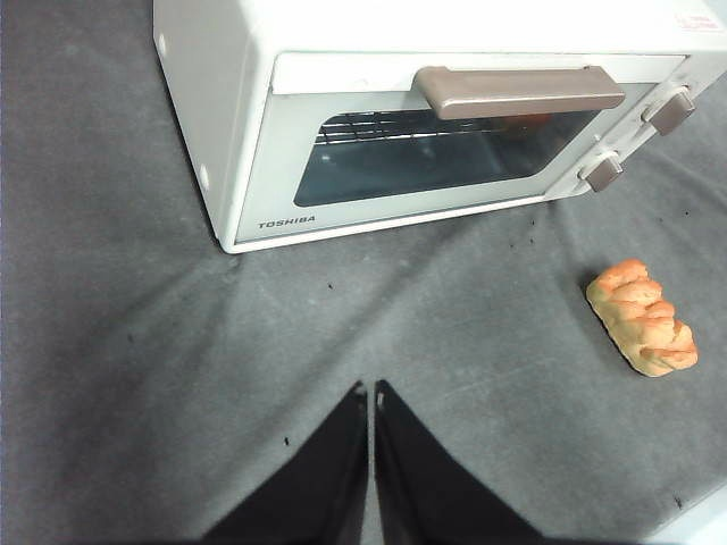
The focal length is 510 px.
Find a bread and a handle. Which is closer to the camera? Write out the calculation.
Bread: pixel (652, 340), depth ≈ 43.9 cm
Handle: pixel (458, 93), depth ≈ 25.4 cm
Comparison: 25.4 < 43.9
Closer: handle
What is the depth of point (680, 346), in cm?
44.0
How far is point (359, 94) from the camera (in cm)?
26.1
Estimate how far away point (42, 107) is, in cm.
39.7
